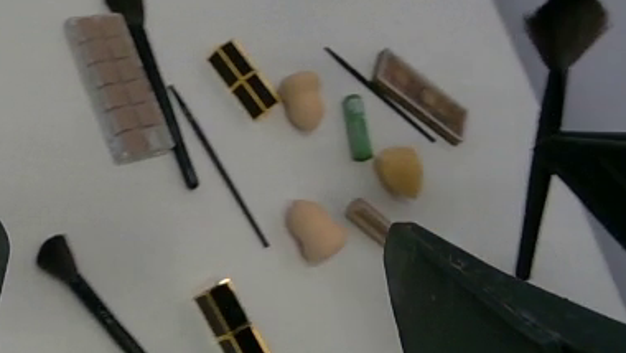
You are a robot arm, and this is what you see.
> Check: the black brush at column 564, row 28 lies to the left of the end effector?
No
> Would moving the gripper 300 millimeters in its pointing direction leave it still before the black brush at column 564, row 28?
No
